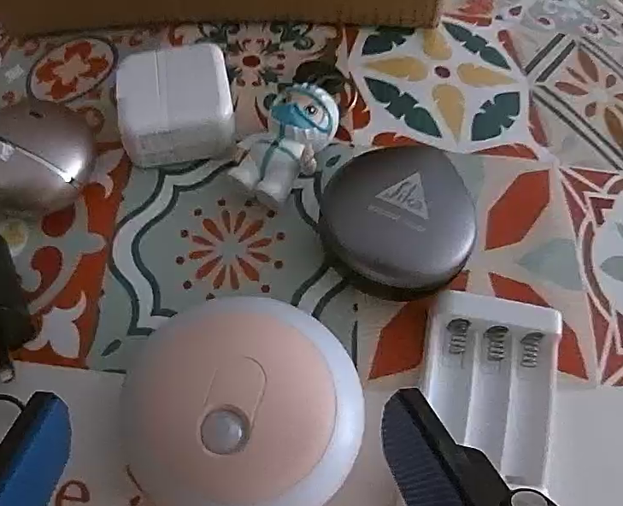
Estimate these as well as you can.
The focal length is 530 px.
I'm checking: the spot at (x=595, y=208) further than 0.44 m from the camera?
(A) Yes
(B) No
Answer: (B) No
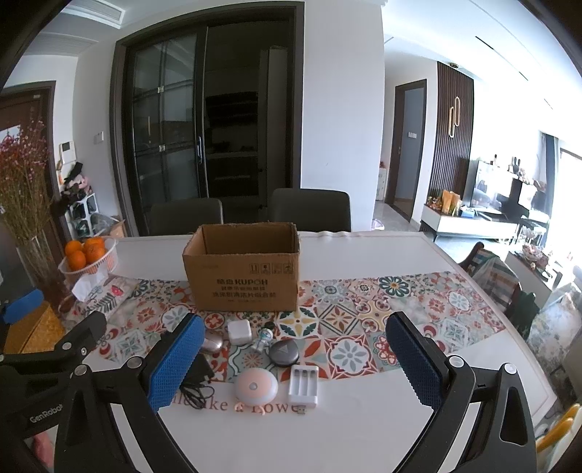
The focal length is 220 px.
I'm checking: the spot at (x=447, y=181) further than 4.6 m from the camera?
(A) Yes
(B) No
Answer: (B) No
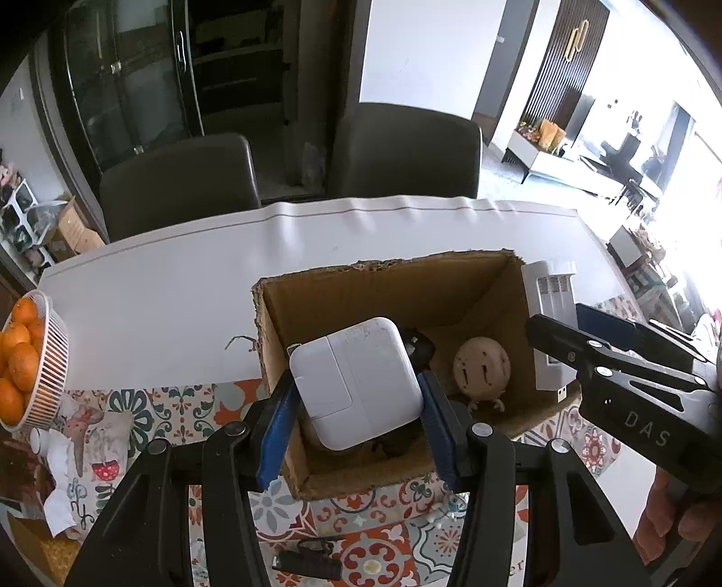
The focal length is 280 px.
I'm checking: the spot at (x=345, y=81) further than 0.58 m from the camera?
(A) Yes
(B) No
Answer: (A) Yes
